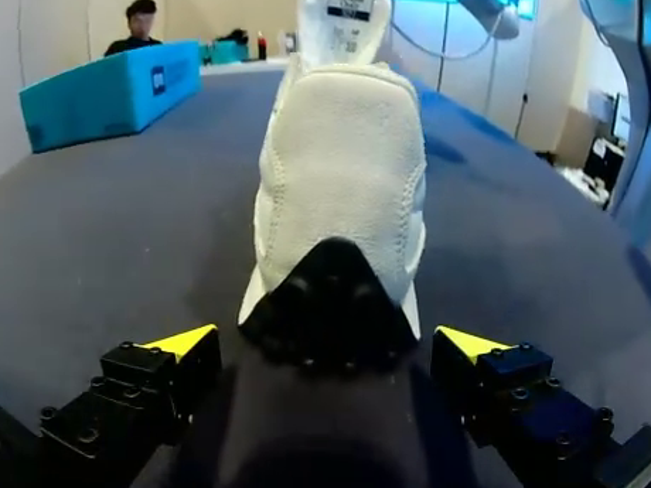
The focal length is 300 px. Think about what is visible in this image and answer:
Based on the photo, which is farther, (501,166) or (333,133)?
(501,166)

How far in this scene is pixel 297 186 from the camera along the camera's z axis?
0.089 metres

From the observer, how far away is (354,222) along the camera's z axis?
89 millimetres

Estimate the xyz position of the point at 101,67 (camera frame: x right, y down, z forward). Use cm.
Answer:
(-35.2, -26.3, 30.4)

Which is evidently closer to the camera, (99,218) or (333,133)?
(333,133)

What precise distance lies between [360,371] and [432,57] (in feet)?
7.661

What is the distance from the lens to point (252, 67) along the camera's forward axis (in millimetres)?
1549

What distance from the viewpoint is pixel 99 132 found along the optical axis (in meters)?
0.377

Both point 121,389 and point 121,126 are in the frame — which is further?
point 121,126

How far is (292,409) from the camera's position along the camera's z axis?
119 mm

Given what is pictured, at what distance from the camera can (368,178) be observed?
85mm

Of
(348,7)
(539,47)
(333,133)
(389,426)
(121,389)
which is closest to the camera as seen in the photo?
(121,389)

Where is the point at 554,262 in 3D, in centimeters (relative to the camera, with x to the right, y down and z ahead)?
(18.5, 2.0, 19.2)

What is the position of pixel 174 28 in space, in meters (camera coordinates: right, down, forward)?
(-1.346, -1.847, 1.872)

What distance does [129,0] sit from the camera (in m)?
1.461

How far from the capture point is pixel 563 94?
188.3cm

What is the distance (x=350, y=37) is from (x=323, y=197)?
0.567ft

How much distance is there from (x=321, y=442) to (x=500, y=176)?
331 millimetres

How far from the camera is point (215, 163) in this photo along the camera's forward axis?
0.993ft

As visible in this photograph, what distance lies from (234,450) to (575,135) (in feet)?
10.746

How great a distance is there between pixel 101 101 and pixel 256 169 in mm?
336

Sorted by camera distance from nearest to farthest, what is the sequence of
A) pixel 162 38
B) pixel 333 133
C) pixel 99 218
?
1. pixel 333 133
2. pixel 99 218
3. pixel 162 38

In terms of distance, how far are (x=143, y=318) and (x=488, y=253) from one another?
0.237 metres
